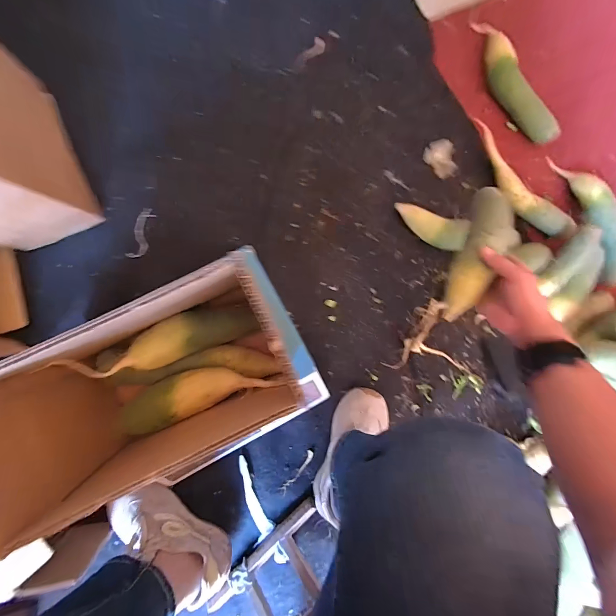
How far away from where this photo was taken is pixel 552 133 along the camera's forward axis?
0.611 metres

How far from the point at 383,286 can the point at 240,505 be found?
49.5 cm

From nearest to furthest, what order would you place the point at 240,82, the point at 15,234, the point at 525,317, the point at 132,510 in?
1. the point at 525,317
2. the point at 15,234
3. the point at 132,510
4. the point at 240,82

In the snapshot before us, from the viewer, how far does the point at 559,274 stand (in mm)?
591

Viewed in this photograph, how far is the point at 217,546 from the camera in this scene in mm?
551

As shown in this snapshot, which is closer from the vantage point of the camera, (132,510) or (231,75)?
(132,510)

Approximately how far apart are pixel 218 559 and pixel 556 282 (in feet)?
2.520

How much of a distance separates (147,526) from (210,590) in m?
0.141

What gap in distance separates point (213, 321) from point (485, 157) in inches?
23.31

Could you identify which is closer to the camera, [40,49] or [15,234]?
[15,234]

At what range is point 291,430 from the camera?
0.617 metres

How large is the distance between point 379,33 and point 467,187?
1.167 feet

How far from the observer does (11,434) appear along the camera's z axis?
299 millimetres

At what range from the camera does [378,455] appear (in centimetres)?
26.6

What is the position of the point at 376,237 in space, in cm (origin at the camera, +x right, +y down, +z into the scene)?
(13.3, -13.6, 62.2)

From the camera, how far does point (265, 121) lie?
0.603m

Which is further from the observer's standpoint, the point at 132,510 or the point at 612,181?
the point at 612,181

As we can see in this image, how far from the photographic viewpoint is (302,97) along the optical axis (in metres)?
0.612

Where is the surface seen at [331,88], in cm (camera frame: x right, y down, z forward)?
(4.7, -42.7, 62.4)

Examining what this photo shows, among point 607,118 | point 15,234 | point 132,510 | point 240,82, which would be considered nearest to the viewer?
point 15,234

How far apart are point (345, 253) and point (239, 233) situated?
20.7 centimetres

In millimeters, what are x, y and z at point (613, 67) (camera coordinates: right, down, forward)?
(651, -512, 686)

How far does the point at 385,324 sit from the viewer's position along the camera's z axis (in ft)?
2.063
